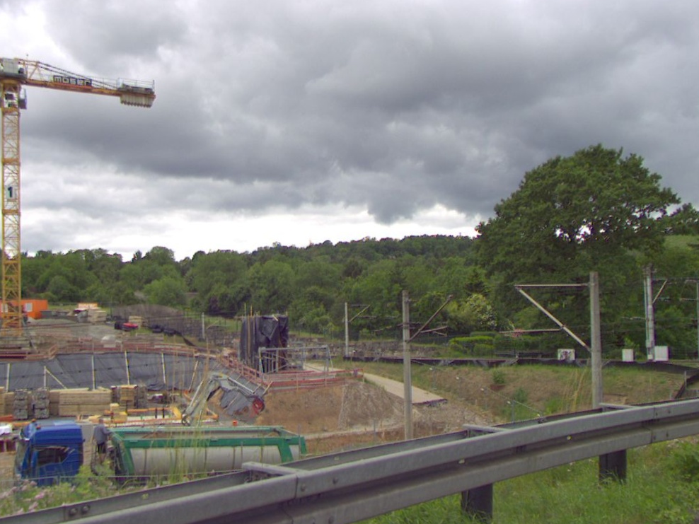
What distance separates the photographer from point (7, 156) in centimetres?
6660

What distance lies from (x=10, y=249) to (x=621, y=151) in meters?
60.1

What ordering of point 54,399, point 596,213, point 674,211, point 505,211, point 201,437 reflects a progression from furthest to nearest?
point 505,211, point 674,211, point 596,213, point 54,399, point 201,437

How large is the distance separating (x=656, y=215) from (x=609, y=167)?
654cm

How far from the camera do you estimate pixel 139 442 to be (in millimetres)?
25073

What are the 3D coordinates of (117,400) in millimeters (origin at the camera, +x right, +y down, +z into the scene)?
(-19388, 11155, 56008)

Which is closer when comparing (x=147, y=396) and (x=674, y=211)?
(x=147, y=396)

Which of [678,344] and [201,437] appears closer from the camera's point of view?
[201,437]

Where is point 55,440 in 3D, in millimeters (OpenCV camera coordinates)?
(-10474, 6128, 23549)

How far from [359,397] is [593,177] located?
93.1 feet

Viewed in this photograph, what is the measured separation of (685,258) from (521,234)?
551 inches

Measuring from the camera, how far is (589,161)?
67.7 meters

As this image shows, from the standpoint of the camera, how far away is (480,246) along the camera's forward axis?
77876mm

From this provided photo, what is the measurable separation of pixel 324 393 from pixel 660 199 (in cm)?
3449

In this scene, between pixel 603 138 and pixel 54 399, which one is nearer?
pixel 54 399

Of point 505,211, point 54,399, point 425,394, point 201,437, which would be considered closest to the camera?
point 201,437

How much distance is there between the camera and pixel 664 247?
7453 centimetres

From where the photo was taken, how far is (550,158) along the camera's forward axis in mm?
75947

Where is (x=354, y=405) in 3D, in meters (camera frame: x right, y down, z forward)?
(0.31, 10.10, 51.46)

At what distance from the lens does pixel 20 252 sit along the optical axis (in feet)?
221

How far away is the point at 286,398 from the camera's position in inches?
1927

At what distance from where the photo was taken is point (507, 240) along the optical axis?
233ft

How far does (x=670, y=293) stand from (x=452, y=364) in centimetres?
1979
